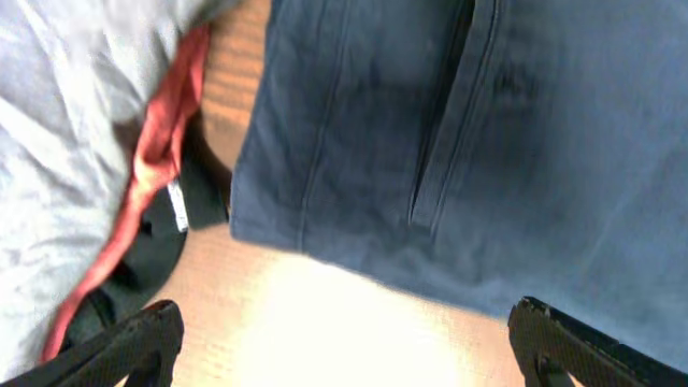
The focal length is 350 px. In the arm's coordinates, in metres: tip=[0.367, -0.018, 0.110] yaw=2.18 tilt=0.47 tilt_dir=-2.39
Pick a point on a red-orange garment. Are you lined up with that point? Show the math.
Red-orange garment: pixel (162, 141)
Going straight down, the gripper lands at: (359, 250)
Gap right in the image: about -0.105 m
Gap up in the image: about 0.062 m
Image right, in the arm's axes = (cos(yaw), sin(yaw)) = (cos(2.18), sin(2.18)) = (-0.572, 0.820)
Image up, in the arm's axes = (-sin(yaw), cos(yaw)) = (-0.820, -0.572)
Move = gap right * image right + gap up * image up = -0.105 * (-0.572, 0.820) + 0.062 * (-0.820, -0.572) = (0.009, -0.122) m
New position = tip + move = (0.367, -0.018) + (0.009, -0.122) = (0.376, -0.140) m
Distance to move = sqrt(0.009^2 + (-0.122)^2) = 0.122 m
Lined up (within 0.02 m)? 0.122 >= 0.02, so no
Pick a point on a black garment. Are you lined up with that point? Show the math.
Black garment: pixel (152, 246)
Going straight down, the gripper lands at: (359, 250)
Gap right in the image: about -0.126 m
Gap up in the image: about 0.001 m
Image right, in the arm's axes = (cos(yaw), sin(yaw)) = (cos(2.18), sin(2.18)) = (-0.572, 0.820)
Image up, in the arm's axes = (-sin(yaw), cos(yaw)) = (-0.820, -0.572)
Move = gap right * image right + gap up * image up = -0.126 * (-0.572, 0.820) + 0.001 * (-0.820, -0.572) = (0.071, -0.104) m
New position = tip + move = (0.367, -0.018) + (0.071, -0.104) = (0.438, -0.122) m
Distance to move = sqrt(0.071^2 + (-0.104)^2) = 0.126 m
Lined up (within 0.02 m)? 0.126 >= 0.02, so no
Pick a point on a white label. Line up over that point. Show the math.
White label: pixel (177, 208)
Going straight down, the gripper lands at: (359, 250)
Gap right in the image: about -0.103 m
Gap up in the image: about 0.025 m
Image right, in the arm's axes = (cos(yaw), sin(yaw)) = (cos(2.18), sin(2.18)) = (-0.572, 0.820)
Image up, in the arm's axes = (-sin(yaw), cos(yaw)) = (-0.820, -0.572)
Move = gap right * image right + gap up * image up = -0.103 * (-0.572, 0.820) + 0.025 * (-0.820, -0.572) = (0.038, -0.099) m
New position = tip + move = (0.367, -0.018) + (0.038, -0.099) = (0.405, -0.117) m
Distance to move = sqrt(0.038^2 + (-0.099)^2) = 0.106 m
Lined up already (within 0.02 m)? 0.106 >= 0.02, so no
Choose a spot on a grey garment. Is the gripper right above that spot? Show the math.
Grey garment: pixel (65, 129)
Going straight down, the gripper lands at: (359, 250)
Gap right in the image: about -0.155 m
Gap up in the image: about 0.068 m
Image right, in the arm's axes = (cos(yaw), sin(yaw)) = (cos(2.18), sin(2.18)) = (-0.572, 0.820)
Image up, in the arm's axes = (-sin(yaw), cos(yaw)) = (-0.820, -0.572)
Move = gap right * image right + gap up * image up = -0.155 * (-0.572, 0.820) + 0.068 * (-0.820, -0.572) = (0.033, -0.166) m
New position = tip + move = (0.367, -0.018) + (0.033, -0.166) = (0.400, -0.184) m
Distance to move = sqrt(0.033^2 + (-0.166)^2) = 0.169 m
Lined up (within 0.02 m)? 0.169 >= 0.02, so no
